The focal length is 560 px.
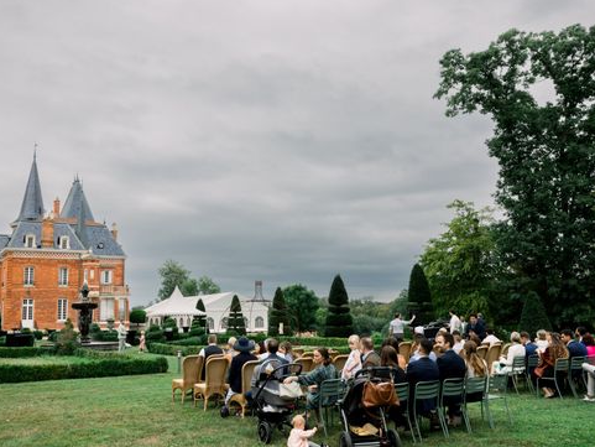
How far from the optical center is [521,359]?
12.4 meters

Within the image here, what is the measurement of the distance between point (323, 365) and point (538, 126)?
880 inches

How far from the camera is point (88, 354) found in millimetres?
21784

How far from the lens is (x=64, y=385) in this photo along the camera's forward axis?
15.3 metres

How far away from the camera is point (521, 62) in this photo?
27693 millimetres

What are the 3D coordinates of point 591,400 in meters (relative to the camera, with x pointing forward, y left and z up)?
(11.18, -5.72, -3.45)

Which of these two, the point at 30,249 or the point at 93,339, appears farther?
the point at 30,249

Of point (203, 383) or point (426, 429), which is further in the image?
point (203, 383)

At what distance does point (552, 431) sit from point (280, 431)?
4.02m

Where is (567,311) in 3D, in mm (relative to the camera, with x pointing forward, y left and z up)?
(27027, -12660, -4146)

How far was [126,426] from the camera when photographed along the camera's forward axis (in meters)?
8.91

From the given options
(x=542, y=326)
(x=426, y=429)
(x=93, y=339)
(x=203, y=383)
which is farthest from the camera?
(x=93, y=339)

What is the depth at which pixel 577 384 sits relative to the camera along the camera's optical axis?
12.8 m

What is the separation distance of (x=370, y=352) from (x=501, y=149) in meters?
22.3

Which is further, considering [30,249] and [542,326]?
[30,249]

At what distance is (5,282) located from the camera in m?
46.6

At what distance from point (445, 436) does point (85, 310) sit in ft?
79.1

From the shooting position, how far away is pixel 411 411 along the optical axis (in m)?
8.16

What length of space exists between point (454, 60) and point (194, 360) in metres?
22.2

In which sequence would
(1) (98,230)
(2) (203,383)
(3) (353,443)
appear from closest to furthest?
1. (3) (353,443)
2. (2) (203,383)
3. (1) (98,230)

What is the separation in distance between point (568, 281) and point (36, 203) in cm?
4615

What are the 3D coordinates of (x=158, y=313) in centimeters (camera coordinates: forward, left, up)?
(4085, 1022, -666)

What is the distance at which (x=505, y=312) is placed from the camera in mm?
33243
